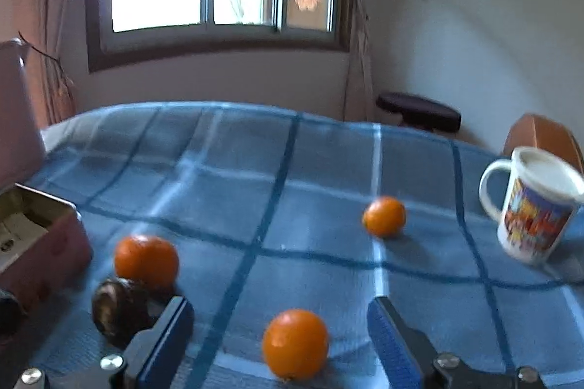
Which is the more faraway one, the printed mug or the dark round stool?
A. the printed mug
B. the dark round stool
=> B.
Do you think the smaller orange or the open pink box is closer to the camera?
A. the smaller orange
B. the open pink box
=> B.
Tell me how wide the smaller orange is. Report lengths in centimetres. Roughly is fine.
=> 4 centimetres
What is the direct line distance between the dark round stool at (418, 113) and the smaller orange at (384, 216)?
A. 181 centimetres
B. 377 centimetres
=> A.
